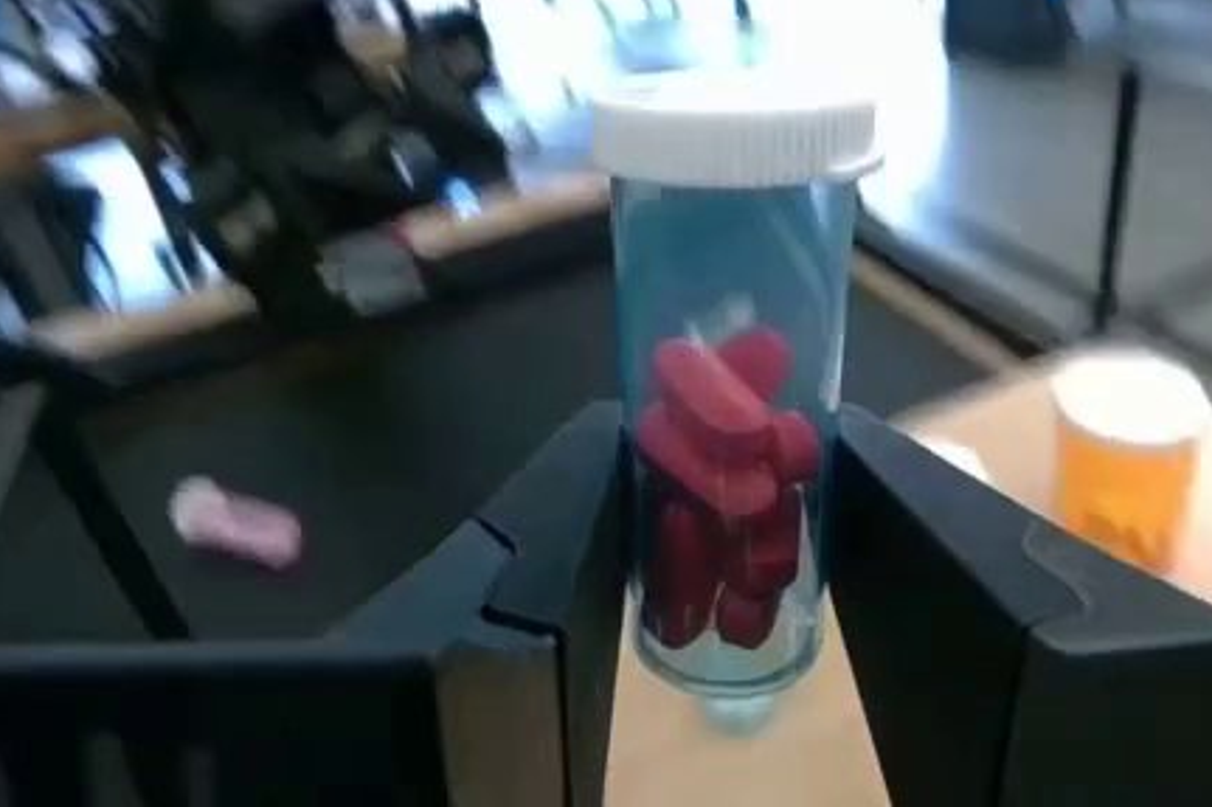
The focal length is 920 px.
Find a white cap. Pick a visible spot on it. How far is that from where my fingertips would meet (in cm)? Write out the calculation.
Where the fingertips would meet: at (742, 452), depth ≈ 10.9 cm
White cap: at (701, 130), depth ≈ 7.8 cm
Ahead = object depth - fingertip depth = 7.8 - 10.9 = -3.1 cm
Right of the fingertips ≈ -0.6 cm
Down from the fingertips ≈ -3.3 cm
Distance = sqrt(ahead^2 + right^2 + down^2) = sqrt((-3.1)^2 + (-0.6)^2 + (-3.3)^2) = 4.6 cm
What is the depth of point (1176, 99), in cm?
274.6
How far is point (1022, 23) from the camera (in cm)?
294.8
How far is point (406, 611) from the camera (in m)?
0.06
